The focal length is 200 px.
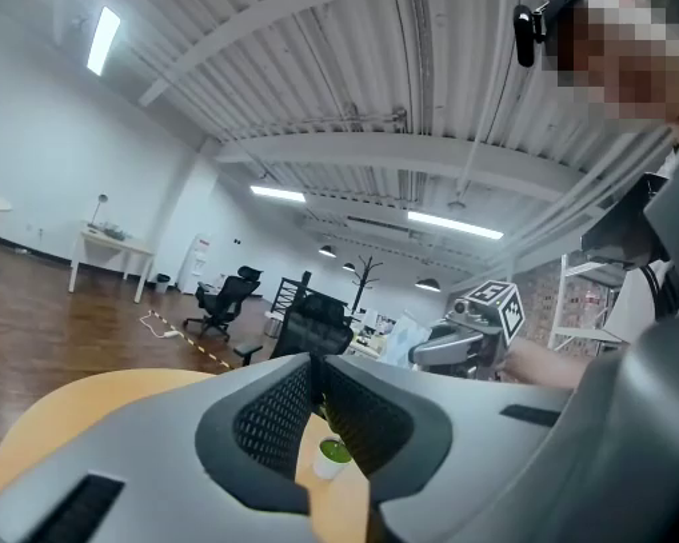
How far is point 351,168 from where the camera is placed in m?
2.95

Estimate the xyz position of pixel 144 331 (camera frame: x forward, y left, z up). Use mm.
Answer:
(1614, 2106, -737)

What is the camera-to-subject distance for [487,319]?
262 millimetres

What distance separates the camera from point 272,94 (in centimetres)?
169.7

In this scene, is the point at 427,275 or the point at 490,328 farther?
the point at 427,275

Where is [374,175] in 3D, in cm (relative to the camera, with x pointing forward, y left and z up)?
(292.9, -56.7, 149.1)

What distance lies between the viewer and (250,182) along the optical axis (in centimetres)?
418.6

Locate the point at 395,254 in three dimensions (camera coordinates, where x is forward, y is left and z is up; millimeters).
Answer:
(5476, -1544, 462)

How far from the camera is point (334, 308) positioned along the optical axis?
1.46m

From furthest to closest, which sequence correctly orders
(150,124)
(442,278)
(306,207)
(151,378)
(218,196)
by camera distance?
(442,278) > (306,207) > (218,196) > (150,124) > (151,378)

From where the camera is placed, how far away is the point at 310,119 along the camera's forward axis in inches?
80.25

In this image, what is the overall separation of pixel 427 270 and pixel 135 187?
21.576 feet

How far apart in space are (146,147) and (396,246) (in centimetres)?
555.7

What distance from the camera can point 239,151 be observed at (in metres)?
2.73

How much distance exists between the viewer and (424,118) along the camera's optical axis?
1.59 meters

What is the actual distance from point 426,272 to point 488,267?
1.59 metres

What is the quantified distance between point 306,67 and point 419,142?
1.36m

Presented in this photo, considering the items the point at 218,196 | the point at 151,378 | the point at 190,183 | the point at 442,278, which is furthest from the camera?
the point at 442,278

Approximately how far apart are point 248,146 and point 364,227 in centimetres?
297.5

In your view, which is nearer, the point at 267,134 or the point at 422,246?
the point at 267,134

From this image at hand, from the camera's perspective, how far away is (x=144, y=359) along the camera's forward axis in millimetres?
1295

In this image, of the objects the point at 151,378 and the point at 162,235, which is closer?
the point at 151,378

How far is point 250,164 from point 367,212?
9.076ft
